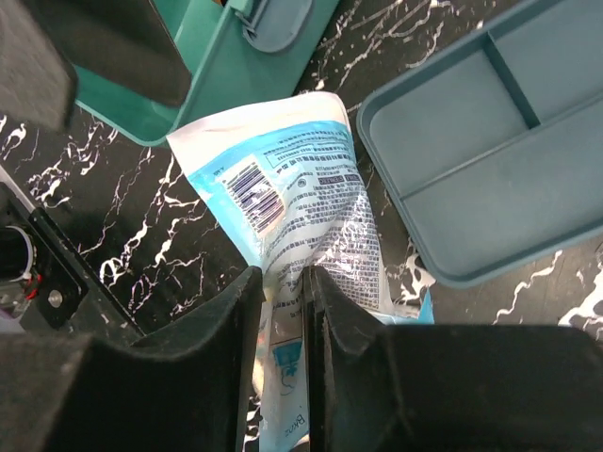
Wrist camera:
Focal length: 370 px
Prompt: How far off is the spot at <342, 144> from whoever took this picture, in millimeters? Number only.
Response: 171

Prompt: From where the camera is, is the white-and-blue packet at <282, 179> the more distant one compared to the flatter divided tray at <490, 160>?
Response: no

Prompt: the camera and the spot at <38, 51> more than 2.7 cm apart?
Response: yes

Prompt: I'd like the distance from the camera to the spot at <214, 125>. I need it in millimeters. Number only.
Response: 163

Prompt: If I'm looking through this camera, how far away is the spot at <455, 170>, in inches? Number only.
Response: 11.0

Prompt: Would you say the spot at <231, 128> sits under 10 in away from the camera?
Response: yes

